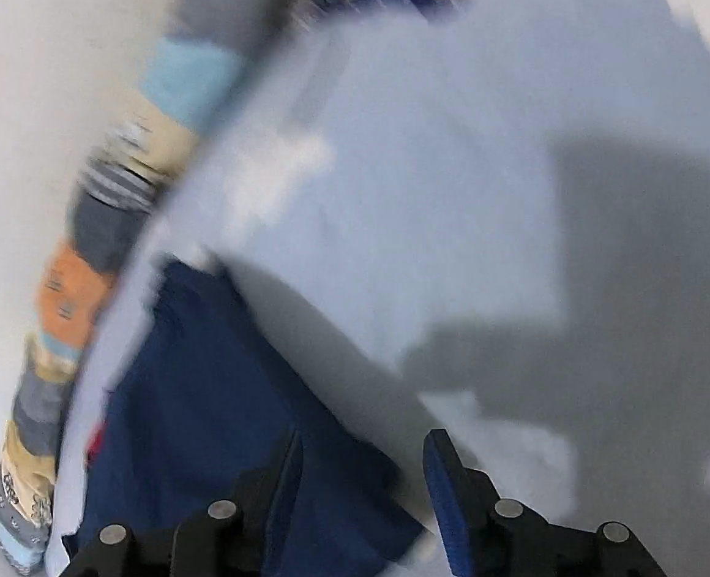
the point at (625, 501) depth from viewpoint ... 94 mm
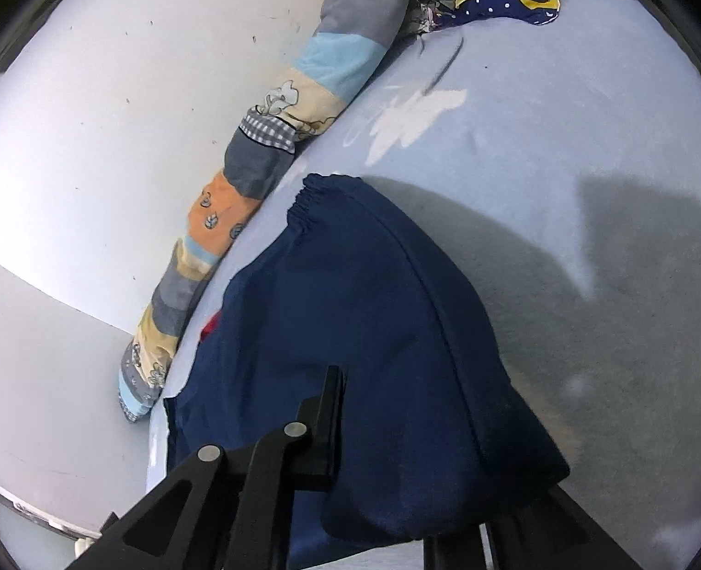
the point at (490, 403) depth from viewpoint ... 74 mm
